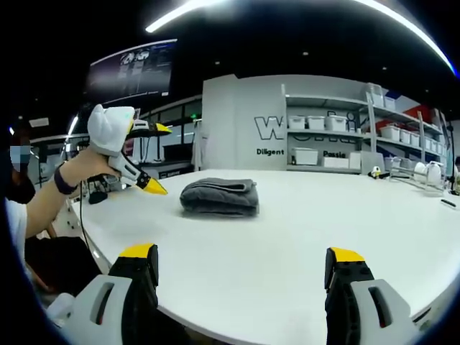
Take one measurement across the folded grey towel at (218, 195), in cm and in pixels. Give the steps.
Real size ≈ 17.9 cm
Opposite edges: (180, 194), (258, 198)
Size in pixels = √((258 − 180)² + (198 − 194)²) = 78 px
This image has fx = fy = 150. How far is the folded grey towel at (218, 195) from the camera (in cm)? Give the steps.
Depth = focal length × real size / size in pixels = 150 × 17.9 / 78 = 34.4 cm
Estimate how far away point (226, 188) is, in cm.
32.7
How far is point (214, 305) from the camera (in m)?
0.109
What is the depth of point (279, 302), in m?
0.111
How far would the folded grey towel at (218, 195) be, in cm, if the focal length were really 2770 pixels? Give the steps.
Depth = focal length × real size / size in pixels = 2770 × 17.9 / 78 = 635.7 cm
